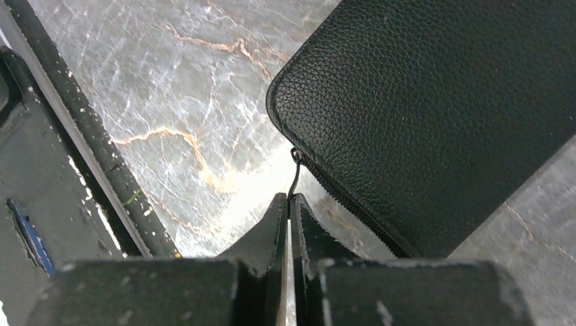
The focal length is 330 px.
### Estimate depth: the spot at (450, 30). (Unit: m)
0.14 m

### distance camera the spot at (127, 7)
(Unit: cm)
23 cm

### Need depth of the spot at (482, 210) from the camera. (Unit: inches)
5 in

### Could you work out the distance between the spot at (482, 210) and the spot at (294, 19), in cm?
14 cm

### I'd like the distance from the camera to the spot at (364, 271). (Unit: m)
0.03 m

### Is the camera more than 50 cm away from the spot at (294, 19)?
No

